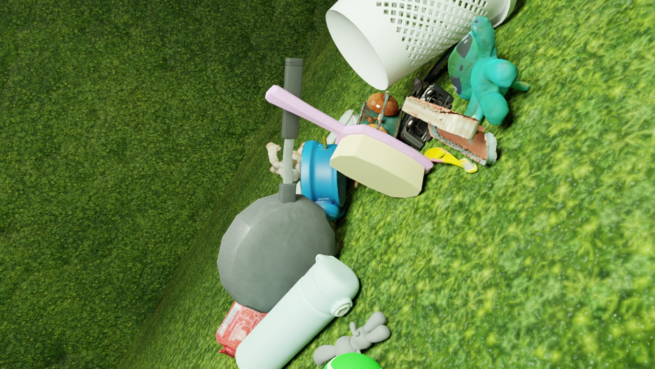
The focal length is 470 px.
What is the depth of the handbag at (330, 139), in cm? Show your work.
Edge pixels: (357, 113), (296, 192)
True size ≈ 18.8 cm
Size in the image = √((357 - 296)² + (192 - 113)²) = 100 px
Distance = focal length · true size / size in the image = 470 · 18.8 / 100 = 88.4 cm
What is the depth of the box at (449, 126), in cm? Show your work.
Edge pixels: (405, 101), (496, 152)
True size ≈ 12.5 cm
Size in the image = √((496 - 405)² + (152 - 101)²) = 104 px
Distance = focal length · true size / size in the image = 470 · 12.5 / 104 = 56.5 cm
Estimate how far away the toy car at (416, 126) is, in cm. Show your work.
Edge pixels: (436, 83), (414, 148)
True size ≈ 9.7 cm
Size in the image = √((436 - 414)² + (148 - 83)²) = 69 px
Distance = focal length · true size / size in the image = 470 · 9.7 / 69 = 66.1 cm
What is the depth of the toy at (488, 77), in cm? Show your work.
Edge pixels: (477, 16), (499, 124)
True size ≈ 12.9 cm
Size in the image = √((499 - 477)² + (124 - 16)²) = 110 px
Distance = focal length · true size / size in the image = 470 · 12.9 / 110 = 55.1 cm
